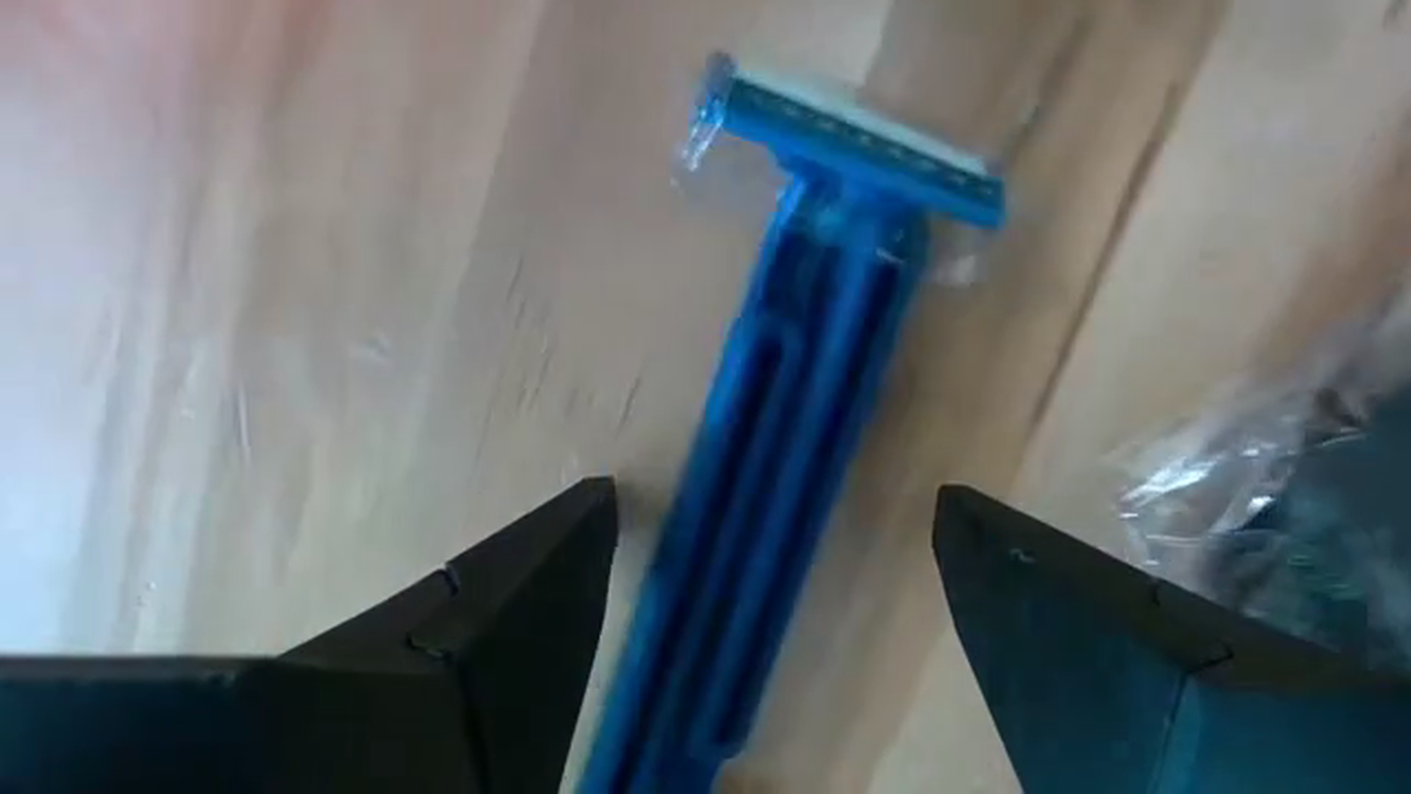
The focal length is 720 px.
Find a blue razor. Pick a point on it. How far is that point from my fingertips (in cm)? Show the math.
Where the fingertips would meet: at (776, 527), depth ≈ 11.0 cm
Blue razor: at (878, 175), depth ≈ 9.3 cm
Forward = object depth - fingertip depth = 9.3 - 11.0 = -1.7 cm
Right of the fingertips ≈ 1.2 cm
Down from the fingertips ≈ -4.9 cm
Total distance = √(forward² + right² + down²) = √((-1.7)² + 1.2² + (-4.9)²) = 5.3 cm
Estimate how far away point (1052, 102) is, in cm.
9.8
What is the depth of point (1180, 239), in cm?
10.2
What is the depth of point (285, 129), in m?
0.10
